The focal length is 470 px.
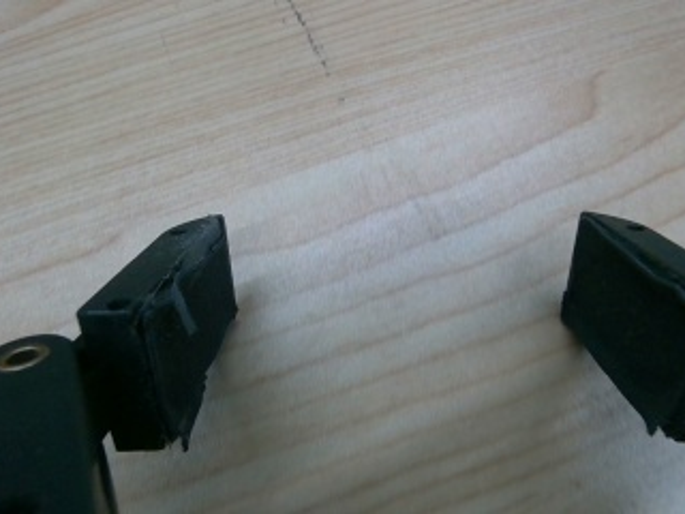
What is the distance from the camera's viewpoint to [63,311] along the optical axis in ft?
0.358

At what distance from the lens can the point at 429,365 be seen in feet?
0.328

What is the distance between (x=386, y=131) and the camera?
0.125 m

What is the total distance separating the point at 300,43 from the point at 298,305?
0.082 meters

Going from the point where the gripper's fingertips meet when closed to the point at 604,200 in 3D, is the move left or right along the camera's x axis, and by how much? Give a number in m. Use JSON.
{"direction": "right", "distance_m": 0.056}

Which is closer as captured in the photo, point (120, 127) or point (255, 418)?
point (255, 418)

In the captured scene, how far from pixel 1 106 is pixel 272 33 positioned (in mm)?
79

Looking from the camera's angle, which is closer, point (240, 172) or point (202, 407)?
point (202, 407)

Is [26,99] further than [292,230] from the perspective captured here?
Yes

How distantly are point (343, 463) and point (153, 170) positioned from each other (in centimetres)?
8.6

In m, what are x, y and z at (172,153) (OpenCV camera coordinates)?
(-0.045, -0.028, 0.126)

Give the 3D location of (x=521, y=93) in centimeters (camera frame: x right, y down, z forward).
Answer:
(5.1, -4.7, 12.9)

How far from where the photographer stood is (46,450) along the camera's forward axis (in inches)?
1.99

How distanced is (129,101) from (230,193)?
0.044 meters

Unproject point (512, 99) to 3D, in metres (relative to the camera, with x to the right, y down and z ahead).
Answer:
(0.048, -0.045, 0.128)

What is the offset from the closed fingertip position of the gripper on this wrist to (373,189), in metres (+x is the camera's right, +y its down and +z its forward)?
(-0.003, -0.013, 0.011)

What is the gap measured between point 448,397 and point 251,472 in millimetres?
43

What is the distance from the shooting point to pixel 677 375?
6.6 cm

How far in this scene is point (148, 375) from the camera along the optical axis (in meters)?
0.067

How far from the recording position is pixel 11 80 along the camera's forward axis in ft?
0.455

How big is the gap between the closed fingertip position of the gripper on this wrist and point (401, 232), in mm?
7

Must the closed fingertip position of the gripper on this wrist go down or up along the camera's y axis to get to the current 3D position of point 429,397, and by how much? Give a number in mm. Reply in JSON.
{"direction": "down", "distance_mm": 34}

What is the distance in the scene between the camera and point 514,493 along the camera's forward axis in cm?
8.9

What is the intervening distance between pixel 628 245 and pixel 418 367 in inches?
1.88

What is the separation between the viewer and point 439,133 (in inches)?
4.89
